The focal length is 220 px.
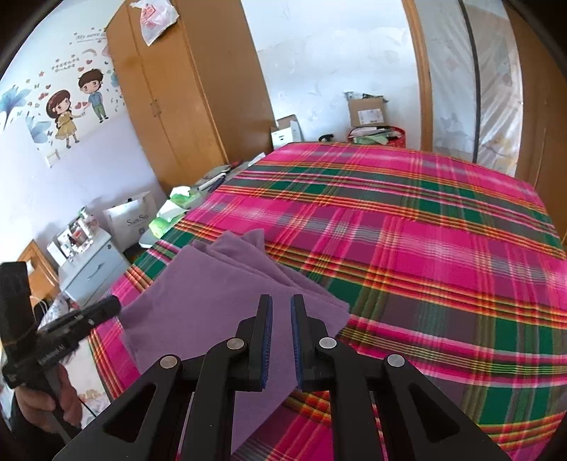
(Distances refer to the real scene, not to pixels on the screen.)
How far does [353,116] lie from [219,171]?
75.8 centimetres

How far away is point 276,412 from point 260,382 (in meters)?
0.13

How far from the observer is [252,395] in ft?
0.46

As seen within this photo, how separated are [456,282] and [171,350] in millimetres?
310

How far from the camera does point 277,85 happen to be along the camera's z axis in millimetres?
1151

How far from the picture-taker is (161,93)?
86.2 centimetres

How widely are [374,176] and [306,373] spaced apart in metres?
0.41

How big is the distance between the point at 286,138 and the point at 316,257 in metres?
1.21

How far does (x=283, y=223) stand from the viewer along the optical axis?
33.9 centimetres

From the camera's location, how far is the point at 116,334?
0.24 meters

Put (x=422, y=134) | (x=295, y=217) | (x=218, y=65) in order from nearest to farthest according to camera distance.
(x=295, y=217)
(x=218, y=65)
(x=422, y=134)

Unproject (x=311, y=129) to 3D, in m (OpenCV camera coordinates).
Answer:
(0.185, -0.742, 1.281)

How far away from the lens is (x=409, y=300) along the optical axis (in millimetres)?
192

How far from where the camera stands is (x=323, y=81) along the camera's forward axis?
3.310 feet

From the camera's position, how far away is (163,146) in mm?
1163

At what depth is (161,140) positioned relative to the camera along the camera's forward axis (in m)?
1.14

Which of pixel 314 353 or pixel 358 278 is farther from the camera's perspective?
pixel 358 278

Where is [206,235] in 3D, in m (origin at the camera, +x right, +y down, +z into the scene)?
(-0.133, -0.014, 0.368)

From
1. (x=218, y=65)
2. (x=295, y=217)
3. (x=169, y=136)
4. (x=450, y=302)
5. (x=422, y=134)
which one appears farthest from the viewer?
(x=169, y=136)

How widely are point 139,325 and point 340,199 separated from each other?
0.35 meters

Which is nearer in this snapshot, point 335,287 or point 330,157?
point 335,287

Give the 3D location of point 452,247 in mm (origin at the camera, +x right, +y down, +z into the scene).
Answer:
(218, 5, 220)

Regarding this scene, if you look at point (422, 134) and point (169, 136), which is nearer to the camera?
point (422, 134)
